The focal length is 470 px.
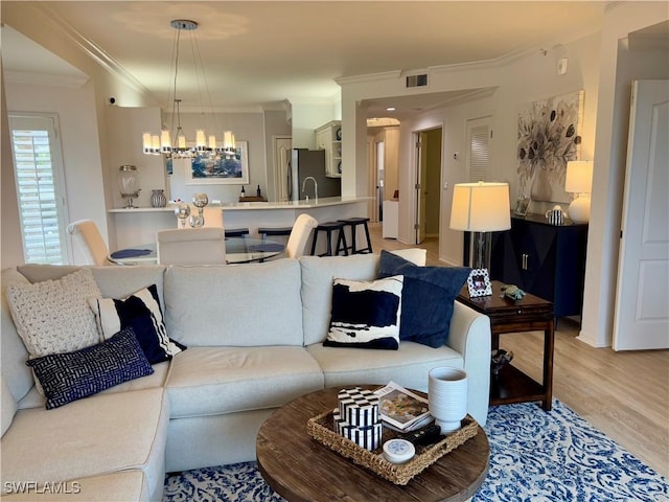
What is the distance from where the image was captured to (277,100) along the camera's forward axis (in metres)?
8.51

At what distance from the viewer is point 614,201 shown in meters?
3.55

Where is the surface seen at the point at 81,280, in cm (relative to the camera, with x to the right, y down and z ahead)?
(-127, 15, 234)

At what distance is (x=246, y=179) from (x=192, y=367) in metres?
7.77

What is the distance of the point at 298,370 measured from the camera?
2.21 metres

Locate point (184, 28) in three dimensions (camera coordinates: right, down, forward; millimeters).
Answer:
(-1307, -1935, 4074)

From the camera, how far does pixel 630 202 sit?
3.42m

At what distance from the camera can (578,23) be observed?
4047mm

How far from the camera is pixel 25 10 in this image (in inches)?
133

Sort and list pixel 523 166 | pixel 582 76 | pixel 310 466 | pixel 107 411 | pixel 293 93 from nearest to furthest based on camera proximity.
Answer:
pixel 310 466 → pixel 107 411 → pixel 582 76 → pixel 523 166 → pixel 293 93

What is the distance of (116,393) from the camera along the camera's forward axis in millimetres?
1970

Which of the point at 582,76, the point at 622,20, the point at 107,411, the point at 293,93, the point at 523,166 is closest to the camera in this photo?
the point at 107,411

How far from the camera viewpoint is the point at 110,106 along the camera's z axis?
5637mm

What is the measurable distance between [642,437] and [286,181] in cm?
787

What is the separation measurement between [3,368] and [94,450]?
0.68m

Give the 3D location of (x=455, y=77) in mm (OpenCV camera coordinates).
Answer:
(1487, -2131, 5762)

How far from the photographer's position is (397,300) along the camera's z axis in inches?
99.7

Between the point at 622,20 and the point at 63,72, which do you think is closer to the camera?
the point at 622,20

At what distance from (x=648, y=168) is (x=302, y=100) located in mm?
5934

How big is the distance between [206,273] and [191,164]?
7395 millimetres

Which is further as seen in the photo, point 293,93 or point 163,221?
point 293,93

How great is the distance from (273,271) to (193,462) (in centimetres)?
105

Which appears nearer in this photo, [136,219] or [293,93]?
[136,219]
